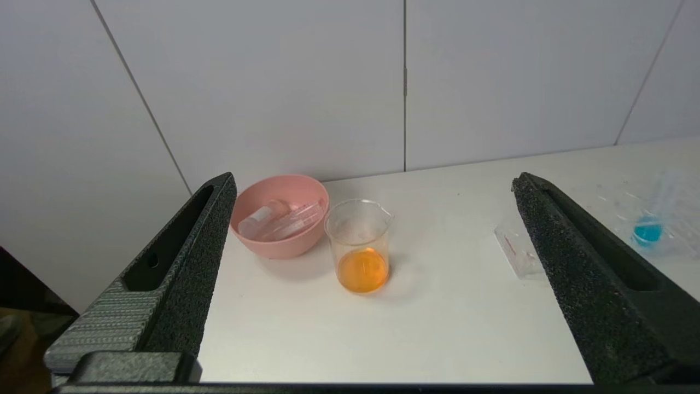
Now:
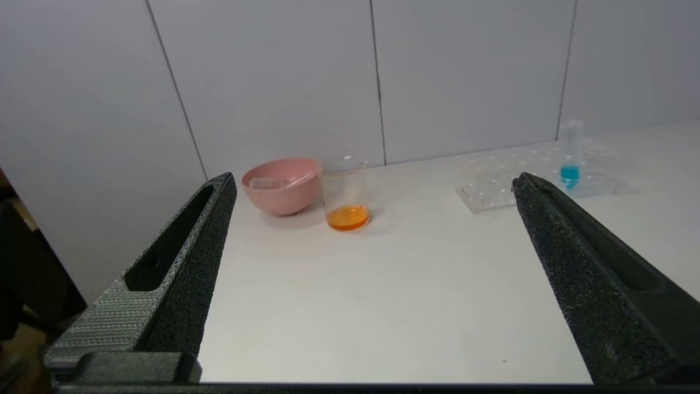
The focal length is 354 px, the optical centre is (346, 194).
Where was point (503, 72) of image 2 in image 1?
[568, 65]
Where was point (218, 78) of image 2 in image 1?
[191, 74]
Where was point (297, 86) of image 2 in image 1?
[297, 83]
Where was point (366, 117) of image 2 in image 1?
[384, 119]
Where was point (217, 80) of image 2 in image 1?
[190, 76]
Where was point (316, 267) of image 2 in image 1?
[326, 354]
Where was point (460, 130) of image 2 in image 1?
[500, 134]
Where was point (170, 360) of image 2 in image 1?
on the gripper
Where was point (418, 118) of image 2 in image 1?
[450, 120]
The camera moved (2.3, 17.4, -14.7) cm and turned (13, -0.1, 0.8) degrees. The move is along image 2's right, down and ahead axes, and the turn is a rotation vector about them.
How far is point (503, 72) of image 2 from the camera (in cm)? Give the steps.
Match in image 1: (568, 65)
Lens distortion: small
With the camera's turn undone = (568, 65) rotated by (-13, 0.1, -0.8) degrees = (556, 147)
Shift in y = 147 − 72 = 75 px
Pixels from centre = 147 − 194 = -47 px
Depth = (focal length × move down − pixels from centre × move ahead) / shift = (354 × 17.4 − (-47) × (-14.7)) / 75 = (6159.6 − 690.9) / 75 = 5468.7 / 75 = 72.9 cm
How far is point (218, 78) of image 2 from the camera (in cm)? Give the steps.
Match in image 1: (191, 74)
Lens distortion: small
With the camera's turn undone = (191, 74) rotated by (-13, 0.1, -0.8) degrees = (198, 161)
Shift in y = 161 − 78 = 83 px
Pixels from centre = 161 − 194 = -33 px
Depth = (focal length × move down − pixels from centre × move ahead) / shift = (354 × 17.4 − (-33) × (-14.7)) / 83 = (6159.6 − 485.1) / 83 = 5674.5 / 83 = 68.4 cm
